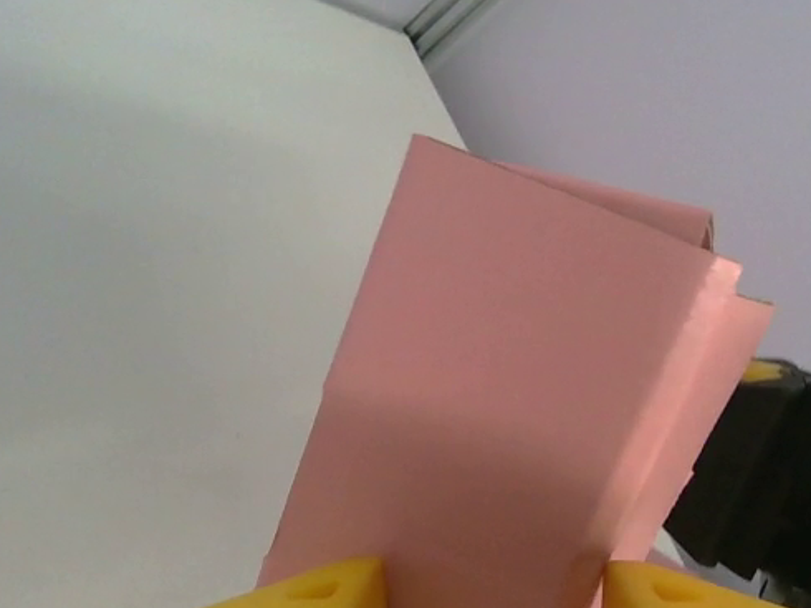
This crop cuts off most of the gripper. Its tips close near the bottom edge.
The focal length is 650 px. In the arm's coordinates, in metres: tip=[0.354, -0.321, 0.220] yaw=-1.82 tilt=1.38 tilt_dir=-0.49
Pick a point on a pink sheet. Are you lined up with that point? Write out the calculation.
Pink sheet: at (543, 355)
Going straight down, the gripper lands at: (512, 589)
Offset right in the image ≈ -0.022 m, after correcting for the viewing angle (in raw pixels, the point is right of the landing spot)
Offset up in the image ≈ 0.015 m
Image right, in the arm's axes = (cos(yaw), sin(yaw)) = (cos(-1.82), sin(-1.82)) = (-0.247, -0.969)
Image up, in the arm's axes = (-sin(yaw), cos(yaw)) = (0.969, -0.247)
Move = offset right × image right + offset up × image up = -0.022 × (-0.247, -0.969) + 0.015 × (0.969, -0.247) = (0.020, 0.018) m
Target = tip + move = (0.354, -0.321) + (0.020, 0.018) = (0.374, -0.303) m
Length of the move = √(0.020² + 0.018²) = 0.027 m
Lined up (within 0.02 m)? 0.027 ≥ 0.02, so no
